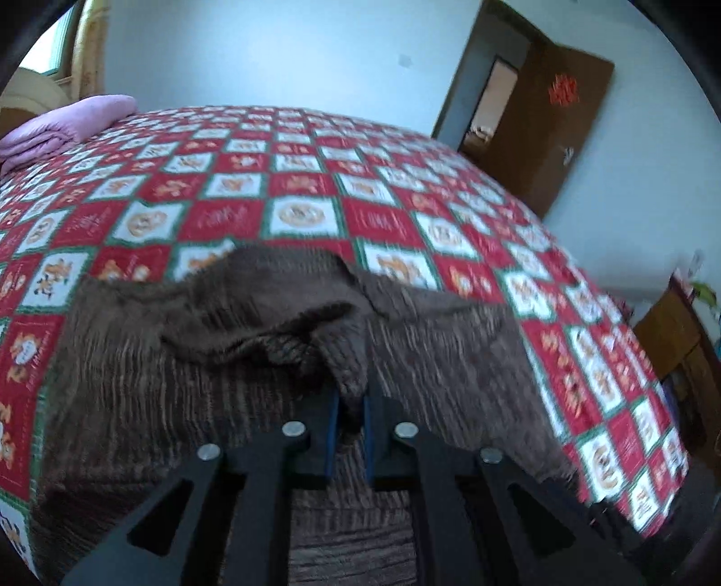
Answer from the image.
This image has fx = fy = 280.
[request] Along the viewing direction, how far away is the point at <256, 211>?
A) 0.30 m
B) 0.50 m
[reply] A
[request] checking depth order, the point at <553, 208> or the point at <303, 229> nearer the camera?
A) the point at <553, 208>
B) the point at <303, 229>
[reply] B
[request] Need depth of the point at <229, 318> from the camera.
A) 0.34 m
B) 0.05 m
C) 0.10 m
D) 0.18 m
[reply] D
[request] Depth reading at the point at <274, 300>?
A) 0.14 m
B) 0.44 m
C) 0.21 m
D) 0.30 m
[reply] C
